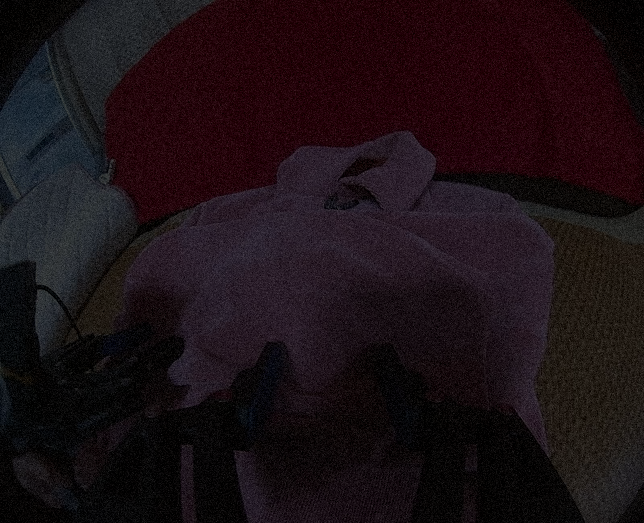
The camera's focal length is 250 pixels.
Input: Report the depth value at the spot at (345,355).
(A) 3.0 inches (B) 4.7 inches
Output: (B) 4.7 inches
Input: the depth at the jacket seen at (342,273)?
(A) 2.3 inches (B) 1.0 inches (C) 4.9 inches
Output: (C) 4.9 inches
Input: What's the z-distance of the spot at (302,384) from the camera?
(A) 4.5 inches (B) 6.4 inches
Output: (A) 4.5 inches
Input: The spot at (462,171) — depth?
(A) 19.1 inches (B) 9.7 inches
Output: (B) 9.7 inches
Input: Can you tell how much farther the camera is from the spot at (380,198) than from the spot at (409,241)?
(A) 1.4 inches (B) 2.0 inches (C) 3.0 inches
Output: (C) 3.0 inches
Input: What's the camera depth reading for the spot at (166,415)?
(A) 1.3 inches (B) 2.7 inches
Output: (B) 2.7 inches
